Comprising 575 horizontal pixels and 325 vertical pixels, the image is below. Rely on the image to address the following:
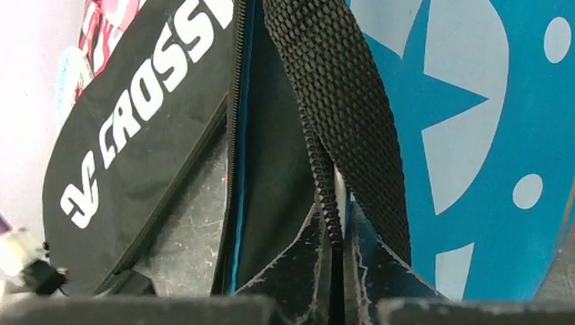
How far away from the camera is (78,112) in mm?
617

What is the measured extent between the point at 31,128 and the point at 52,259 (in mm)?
289

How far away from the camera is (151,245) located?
0.570 metres

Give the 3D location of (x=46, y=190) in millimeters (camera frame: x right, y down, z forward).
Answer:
(-323, 37, 692)

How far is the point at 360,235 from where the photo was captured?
10.9 centimetres

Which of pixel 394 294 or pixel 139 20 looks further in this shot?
pixel 139 20

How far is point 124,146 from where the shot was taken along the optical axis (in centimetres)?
52.7

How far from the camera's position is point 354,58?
0.360 ft

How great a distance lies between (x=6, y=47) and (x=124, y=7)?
1.124ft

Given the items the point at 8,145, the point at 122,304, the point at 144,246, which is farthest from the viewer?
the point at 8,145

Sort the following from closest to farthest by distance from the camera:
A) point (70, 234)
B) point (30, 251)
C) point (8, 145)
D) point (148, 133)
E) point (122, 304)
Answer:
point (122, 304), point (30, 251), point (148, 133), point (70, 234), point (8, 145)

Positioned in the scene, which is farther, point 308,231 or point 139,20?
point 139,20

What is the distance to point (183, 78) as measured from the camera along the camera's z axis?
1.563 ft

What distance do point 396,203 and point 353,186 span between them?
15 mm

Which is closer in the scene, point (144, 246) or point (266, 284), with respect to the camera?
point (266, 284)

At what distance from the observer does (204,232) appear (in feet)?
1.625

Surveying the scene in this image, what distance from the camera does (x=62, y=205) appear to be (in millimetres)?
657

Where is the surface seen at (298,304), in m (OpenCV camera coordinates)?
(0.002, 0.022, 0.074)

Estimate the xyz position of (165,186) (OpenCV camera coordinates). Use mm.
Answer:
(-121, 25, 504)

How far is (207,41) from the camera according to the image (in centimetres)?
45.7

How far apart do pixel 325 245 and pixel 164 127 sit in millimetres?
415

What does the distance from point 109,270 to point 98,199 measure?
0.083m

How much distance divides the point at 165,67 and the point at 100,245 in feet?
0.766
